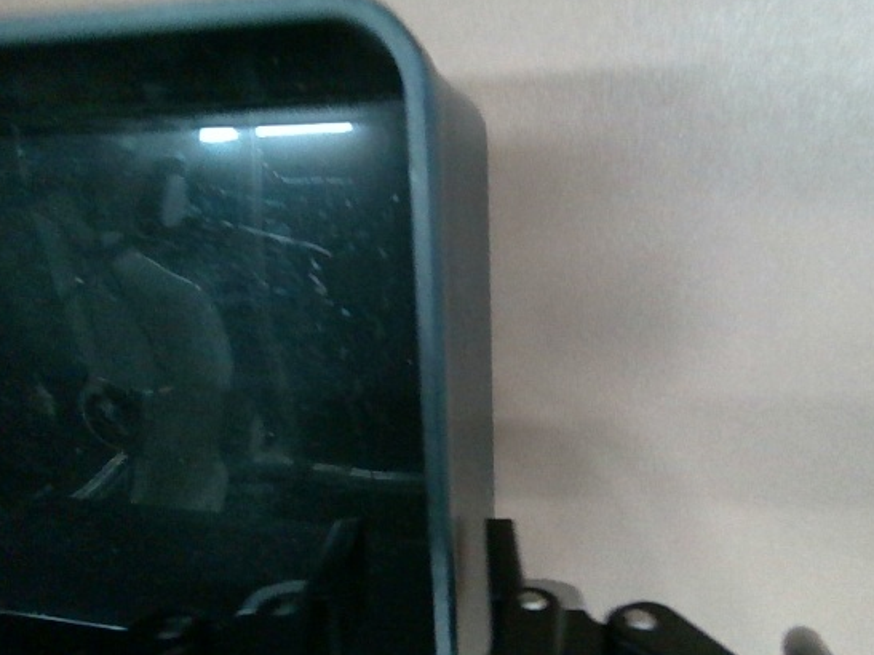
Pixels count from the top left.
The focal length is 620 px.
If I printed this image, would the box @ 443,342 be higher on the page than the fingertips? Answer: yes
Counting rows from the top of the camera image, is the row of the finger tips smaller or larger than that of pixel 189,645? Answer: smaller
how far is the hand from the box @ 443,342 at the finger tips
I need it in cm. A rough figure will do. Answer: roughly 9 cm
